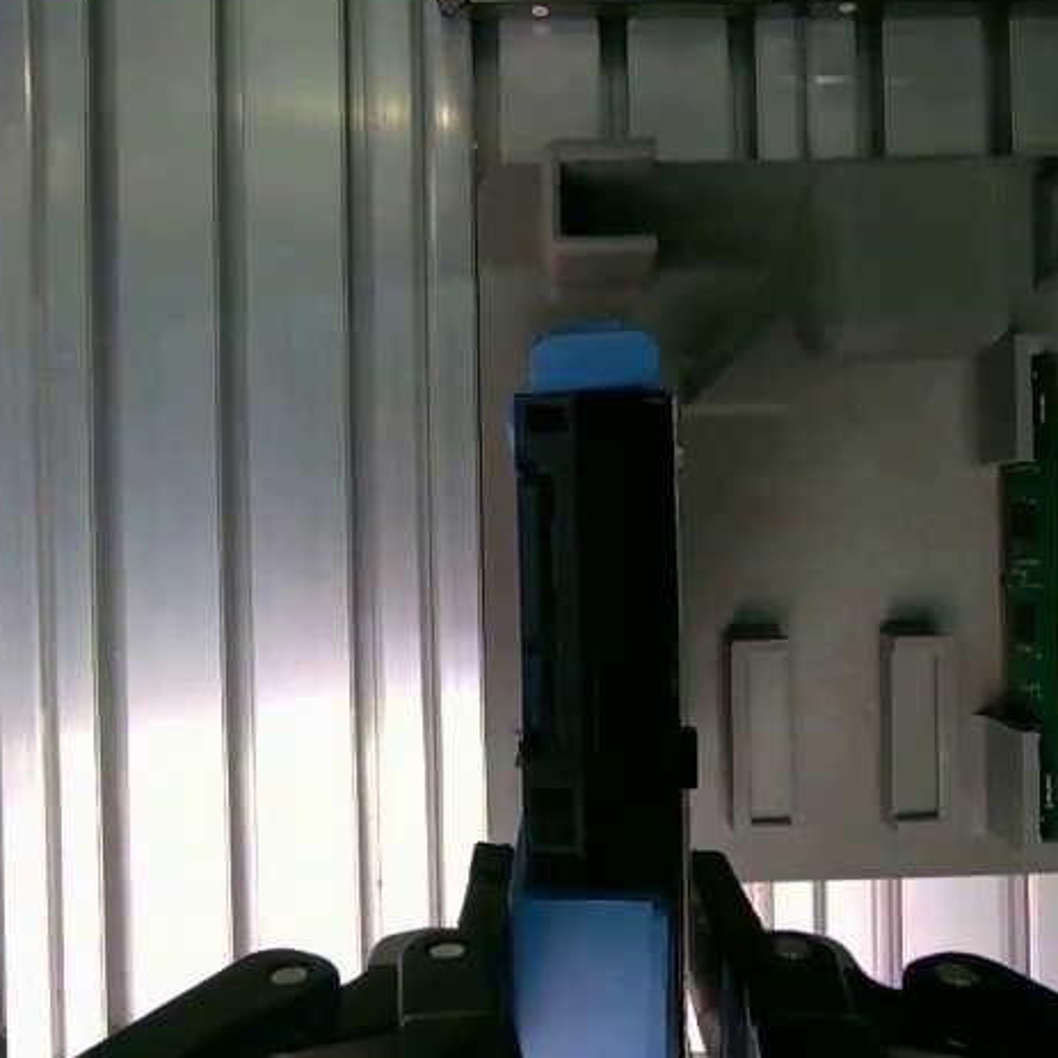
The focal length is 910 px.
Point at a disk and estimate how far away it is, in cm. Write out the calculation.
Location: (597, 629)
Edge pixels: (521, 696), (677, 697)
Size in pixels = √((677 − 521)² + (697 − 696)²) = 156 px
Physical size ≈ 2.1 cm
Depth = focal length × physical size / size in pixels = 910 × 2.1 / 156 = 12.2 cm
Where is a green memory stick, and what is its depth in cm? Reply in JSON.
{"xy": [1027, 583], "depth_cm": 25.9}
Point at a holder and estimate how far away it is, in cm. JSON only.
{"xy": [848, 490], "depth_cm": 27.2}
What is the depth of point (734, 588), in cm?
27.1
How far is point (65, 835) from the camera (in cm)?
27.9
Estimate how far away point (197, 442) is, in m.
0.28
